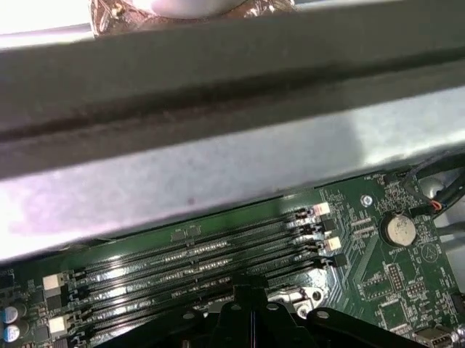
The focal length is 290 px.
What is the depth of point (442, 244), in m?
0.194
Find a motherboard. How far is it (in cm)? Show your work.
Location: (375, 253)
Edges: (26, 261), (447, 260)
Span in pixels = √((447 − 26)² + (261 − 260)²) = 421 px
Actual span ≈ 26.3 cm
Depth = focal length × actual span ÷ span in pixels = 290 × 26.3 ÷ 421 = 18.1 cm
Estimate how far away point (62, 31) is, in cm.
21.6
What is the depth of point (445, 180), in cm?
22.0
